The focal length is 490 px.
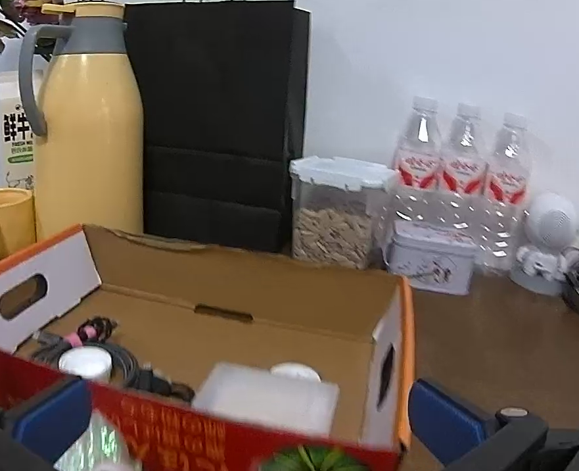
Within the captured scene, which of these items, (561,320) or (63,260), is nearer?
(63,260)

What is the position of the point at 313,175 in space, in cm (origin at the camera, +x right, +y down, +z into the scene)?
(2.8, -7.0, 57.2)

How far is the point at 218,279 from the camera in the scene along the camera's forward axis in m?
0.457

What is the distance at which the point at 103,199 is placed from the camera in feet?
1.751

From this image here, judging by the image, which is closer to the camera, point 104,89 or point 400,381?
point 400,381

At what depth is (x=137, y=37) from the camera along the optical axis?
60.5cm

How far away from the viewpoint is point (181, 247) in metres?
0.455

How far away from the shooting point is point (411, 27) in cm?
61.8

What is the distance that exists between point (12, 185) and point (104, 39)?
0.878 feet

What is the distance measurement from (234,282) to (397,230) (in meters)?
0.234

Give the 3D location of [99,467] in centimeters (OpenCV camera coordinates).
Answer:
(-9.2, 11.4, 20.8)

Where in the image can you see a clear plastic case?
(269, 394)

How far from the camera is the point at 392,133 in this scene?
2.191 feet

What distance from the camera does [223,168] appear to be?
2.029 ft

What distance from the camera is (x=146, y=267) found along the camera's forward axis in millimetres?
471

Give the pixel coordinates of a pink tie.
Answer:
[76,339]

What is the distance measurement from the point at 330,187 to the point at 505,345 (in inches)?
10.54

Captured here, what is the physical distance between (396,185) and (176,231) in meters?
0.302

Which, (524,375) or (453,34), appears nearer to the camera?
(524,375)
